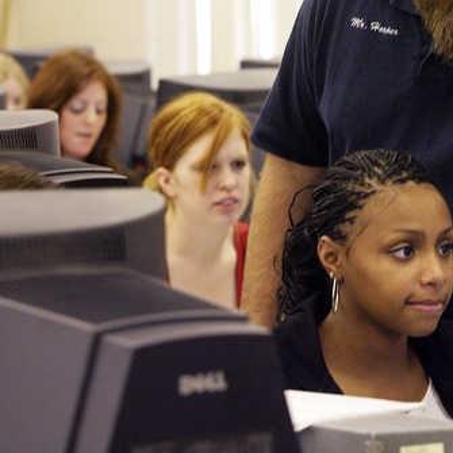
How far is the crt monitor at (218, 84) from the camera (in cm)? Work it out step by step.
Endpoints: (156, 88), (271, 88)
Real span ≈ 32.4 cm
Span in pixels = 271 - 156 = 115 px
Focal length ≈ 2370 px
Depth = focal length × real span / span in pixels = 2370 × 32.4 / 115 = 667.7 cm
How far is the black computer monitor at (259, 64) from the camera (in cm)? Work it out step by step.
Endpoints: (239, 63), (280, 63)
Real span ≈ 14.3 cm
Span in pixels = 280 - 239 = 41 px
Depth = focal length × real span / span in pixels = 2370 × 14.3 / 41 = 826.6 cm
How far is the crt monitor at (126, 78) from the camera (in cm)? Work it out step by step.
Endpoints: (106, 68), (151, 68)
Real span ≈ 17.9 cm
Span in pixels = 151 - 106 = 45 px
Depth = focal length × real span / span in pixels = 2370 × 17.9 / 45 = 942.7 cm
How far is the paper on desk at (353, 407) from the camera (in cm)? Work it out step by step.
Endpoints: (284, 393), (420, 406)
Real span ≈ 12.8 cm
Span in pixels = √((420 - 284)² + (406 - 393)²) = 137 px
Depth = focal length × real span / span in pixels = 2370 × 12.8 / 137 = 221.4 cm
